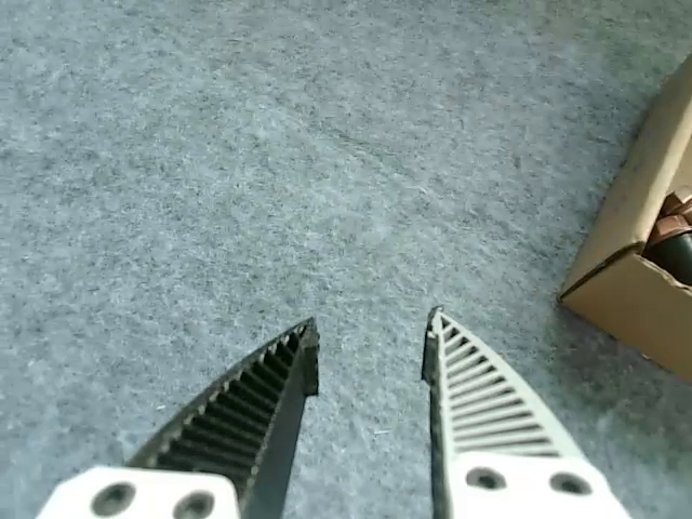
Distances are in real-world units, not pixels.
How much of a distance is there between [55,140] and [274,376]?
167mm

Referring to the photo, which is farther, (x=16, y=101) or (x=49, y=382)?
(x=16, y=101)

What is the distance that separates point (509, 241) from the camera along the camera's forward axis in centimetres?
21.0

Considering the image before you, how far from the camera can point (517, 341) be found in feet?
0.62

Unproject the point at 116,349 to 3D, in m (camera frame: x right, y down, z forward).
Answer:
(-0.081, 0.032, 0.173)

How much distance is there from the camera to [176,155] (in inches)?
8.37

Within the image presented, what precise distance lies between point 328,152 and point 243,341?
3.68 inches

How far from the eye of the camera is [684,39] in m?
0.28

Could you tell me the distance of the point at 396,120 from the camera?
0.768 feet

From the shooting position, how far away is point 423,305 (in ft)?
0.63

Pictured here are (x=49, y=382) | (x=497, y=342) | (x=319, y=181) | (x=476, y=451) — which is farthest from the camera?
(x=319, y=181)

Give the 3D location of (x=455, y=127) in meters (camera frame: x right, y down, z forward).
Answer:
(0.053, -0.064, 0.236)

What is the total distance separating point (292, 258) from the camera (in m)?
0.20

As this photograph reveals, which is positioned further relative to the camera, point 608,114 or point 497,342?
point 608,114

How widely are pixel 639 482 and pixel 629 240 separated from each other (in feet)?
0.28

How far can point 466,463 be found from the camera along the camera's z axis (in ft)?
0.27

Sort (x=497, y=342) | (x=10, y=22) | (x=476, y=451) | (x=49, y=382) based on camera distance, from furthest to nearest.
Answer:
(x=10, y=22) → (x=497, y=342) → (x=49, y=382) → (x=476, y=451)

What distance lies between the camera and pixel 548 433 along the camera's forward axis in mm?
90

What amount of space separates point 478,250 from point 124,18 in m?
0.21

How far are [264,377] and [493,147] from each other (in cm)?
17.1

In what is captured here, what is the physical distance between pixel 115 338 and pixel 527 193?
0.596 feet

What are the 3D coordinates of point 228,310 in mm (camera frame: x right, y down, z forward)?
(-44, 19, 184)

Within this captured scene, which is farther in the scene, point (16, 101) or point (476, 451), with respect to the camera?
point (16, 101)
